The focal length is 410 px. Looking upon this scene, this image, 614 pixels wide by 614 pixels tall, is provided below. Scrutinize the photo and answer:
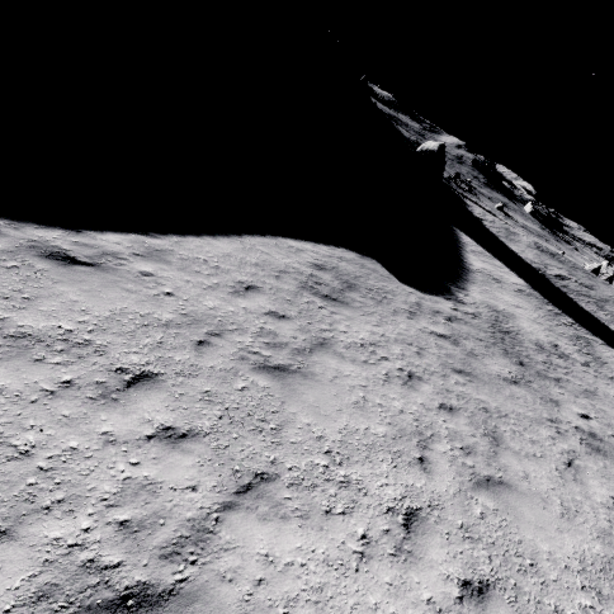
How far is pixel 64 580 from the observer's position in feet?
10.9

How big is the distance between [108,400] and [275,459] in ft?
7.44

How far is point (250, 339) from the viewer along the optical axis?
7515mm

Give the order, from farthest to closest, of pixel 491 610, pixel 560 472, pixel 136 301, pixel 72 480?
pixel 560 472 → pixel 136 301 → pixel 491 610 → pixel 72 480

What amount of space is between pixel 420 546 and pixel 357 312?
6.54 metres

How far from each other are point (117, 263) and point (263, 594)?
631 cm

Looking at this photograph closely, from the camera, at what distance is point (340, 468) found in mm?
5646

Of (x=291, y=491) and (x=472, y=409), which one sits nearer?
(x=291, y=491)

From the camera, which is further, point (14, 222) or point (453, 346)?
point (453, 346)

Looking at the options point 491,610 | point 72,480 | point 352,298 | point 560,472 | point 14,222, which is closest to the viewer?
point 72,480

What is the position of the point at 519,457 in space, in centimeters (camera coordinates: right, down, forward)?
(435, 309, 804)

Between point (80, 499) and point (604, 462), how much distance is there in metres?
11.4

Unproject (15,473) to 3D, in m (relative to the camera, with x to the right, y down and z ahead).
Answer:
(-2.84, 1.64, 3.95)

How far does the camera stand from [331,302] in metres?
10.7

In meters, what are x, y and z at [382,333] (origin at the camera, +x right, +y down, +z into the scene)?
(1.97, 0.70, 10.43)

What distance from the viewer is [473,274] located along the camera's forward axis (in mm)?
23448

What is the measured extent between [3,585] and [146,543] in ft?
3.59

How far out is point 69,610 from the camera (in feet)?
10.4

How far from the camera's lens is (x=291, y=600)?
382 cm

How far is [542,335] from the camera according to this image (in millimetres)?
18897

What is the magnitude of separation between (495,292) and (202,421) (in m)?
20.7

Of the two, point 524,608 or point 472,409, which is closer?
point 524,608

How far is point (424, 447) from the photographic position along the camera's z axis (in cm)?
686
